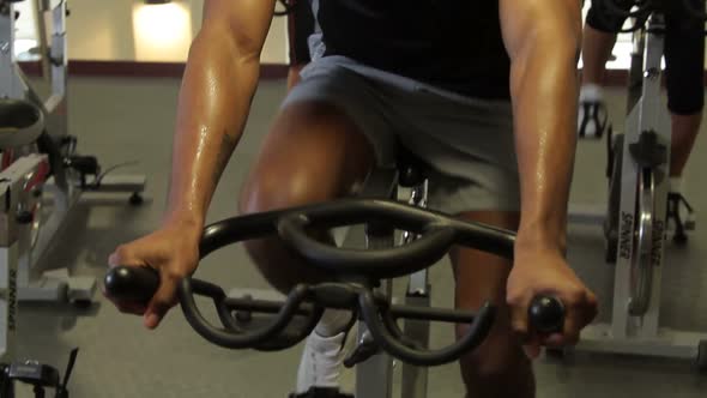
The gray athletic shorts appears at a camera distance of 2.30m.
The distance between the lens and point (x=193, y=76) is 1.99m.
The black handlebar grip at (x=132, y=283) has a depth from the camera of 1.72m.
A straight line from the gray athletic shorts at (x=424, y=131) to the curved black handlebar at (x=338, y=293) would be 0.66m long.
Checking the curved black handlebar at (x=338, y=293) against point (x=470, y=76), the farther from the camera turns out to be point (x=470, y=76).
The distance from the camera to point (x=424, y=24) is 2.25m.
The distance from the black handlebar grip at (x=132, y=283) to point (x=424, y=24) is 0.72m.
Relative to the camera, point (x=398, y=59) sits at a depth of 2.30m.
